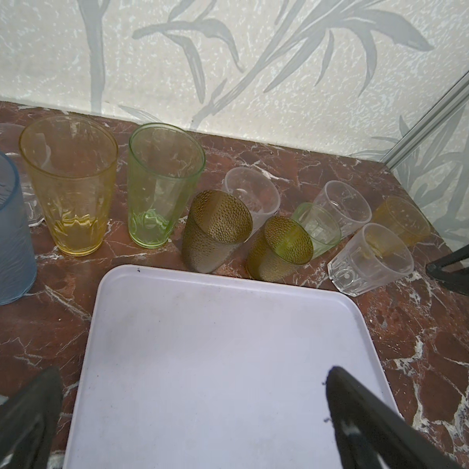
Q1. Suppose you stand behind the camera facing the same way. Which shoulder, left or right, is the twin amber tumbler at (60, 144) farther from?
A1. right

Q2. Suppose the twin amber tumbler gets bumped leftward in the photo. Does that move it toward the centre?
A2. no

